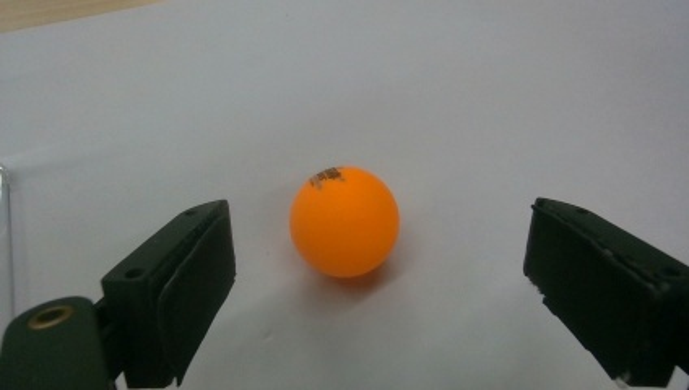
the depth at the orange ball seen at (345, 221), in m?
0.114 m
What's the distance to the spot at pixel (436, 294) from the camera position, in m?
0.139 m
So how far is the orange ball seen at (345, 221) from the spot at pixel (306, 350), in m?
0.049 m
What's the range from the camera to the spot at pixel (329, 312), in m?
0.132 m
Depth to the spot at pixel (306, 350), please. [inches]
4.9 in
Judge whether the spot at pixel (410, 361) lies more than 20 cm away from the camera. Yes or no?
No
